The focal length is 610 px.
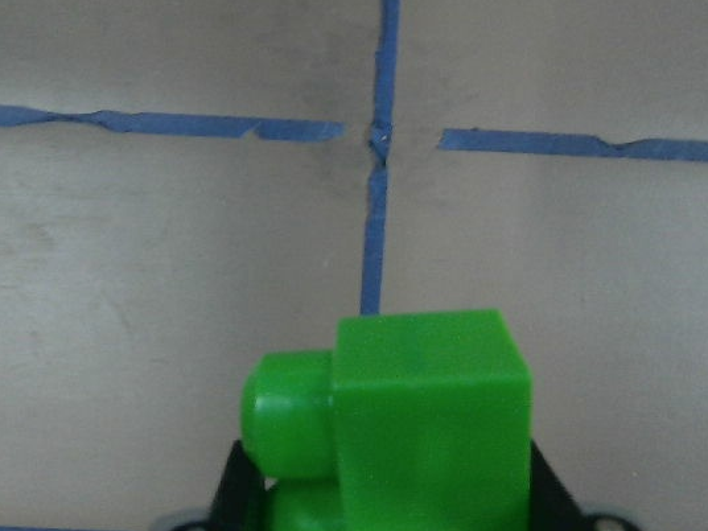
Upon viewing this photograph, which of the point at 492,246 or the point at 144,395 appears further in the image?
the point at 144,395

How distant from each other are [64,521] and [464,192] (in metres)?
0.294

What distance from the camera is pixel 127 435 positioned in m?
0.336

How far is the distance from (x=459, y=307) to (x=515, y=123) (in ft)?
0.312

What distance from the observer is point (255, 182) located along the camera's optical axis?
0.958ft

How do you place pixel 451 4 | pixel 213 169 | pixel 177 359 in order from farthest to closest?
1. pixel 177 359
2. pixel 213 169
3. pixel 451 4

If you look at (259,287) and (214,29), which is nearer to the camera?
(214,29)

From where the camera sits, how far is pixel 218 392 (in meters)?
0.329

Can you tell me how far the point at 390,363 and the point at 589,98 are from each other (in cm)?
21.4

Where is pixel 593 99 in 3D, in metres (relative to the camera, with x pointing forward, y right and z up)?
(0.283, 0.111, 0.077)

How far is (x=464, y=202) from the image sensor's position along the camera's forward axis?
0.297m

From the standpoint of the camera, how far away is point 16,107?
27.8 centimetres

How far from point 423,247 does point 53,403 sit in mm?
215

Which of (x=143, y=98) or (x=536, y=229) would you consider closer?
(x=143, y=98)

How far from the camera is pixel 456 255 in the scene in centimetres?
30.6

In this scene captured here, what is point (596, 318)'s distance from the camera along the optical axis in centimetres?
31.9

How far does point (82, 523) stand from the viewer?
1.166 feet

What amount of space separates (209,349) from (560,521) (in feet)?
0.763

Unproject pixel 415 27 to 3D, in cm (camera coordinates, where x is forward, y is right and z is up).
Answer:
(27.1, 2.8, 10.7)

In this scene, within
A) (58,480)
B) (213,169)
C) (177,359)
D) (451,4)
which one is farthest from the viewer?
(58,480)

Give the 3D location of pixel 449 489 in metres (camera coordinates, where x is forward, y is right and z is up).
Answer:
(0.122, 0.019, -0.044)

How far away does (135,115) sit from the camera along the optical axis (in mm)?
280

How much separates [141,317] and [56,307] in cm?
4.4
